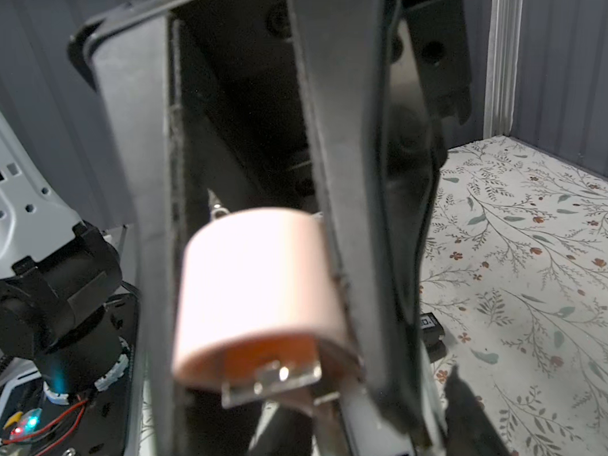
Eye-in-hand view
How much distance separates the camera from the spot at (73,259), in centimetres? Approximately 38.1 cm.
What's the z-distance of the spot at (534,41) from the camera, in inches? I'd estimate 26.7 in.
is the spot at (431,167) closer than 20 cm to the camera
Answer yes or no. Yes
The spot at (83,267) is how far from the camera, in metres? I'd say 0.384 m.
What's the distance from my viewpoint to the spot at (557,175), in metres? Maybe 0.609 m.
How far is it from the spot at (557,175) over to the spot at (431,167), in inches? They're about 26.1 in apart.
